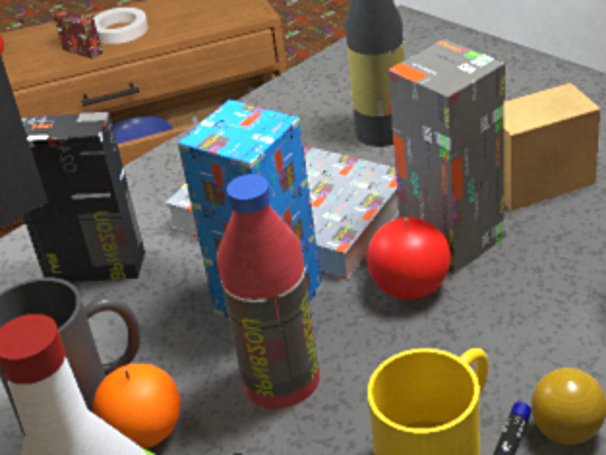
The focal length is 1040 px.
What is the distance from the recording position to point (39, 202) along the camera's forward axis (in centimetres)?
90.3

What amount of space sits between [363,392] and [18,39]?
61.22 inches

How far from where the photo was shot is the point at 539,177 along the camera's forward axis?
1007 millimetres

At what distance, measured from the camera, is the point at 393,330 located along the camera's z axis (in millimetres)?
911

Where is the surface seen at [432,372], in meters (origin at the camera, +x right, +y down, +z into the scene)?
(0.099, 0.110, 0.787)

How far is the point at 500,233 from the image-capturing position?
3.216 feet

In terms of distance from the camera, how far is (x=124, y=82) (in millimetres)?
2099

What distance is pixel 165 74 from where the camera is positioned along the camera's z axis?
211.8 centimetres

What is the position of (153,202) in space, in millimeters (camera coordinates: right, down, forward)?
(-154, -27, 1101)

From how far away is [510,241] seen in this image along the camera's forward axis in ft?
3.234

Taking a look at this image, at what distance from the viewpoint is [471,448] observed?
2.455 ft

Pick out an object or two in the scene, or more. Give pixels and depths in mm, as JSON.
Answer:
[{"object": "ball", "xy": [568, 405], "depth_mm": 757}, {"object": "box", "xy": [82, 200], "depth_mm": 950}]
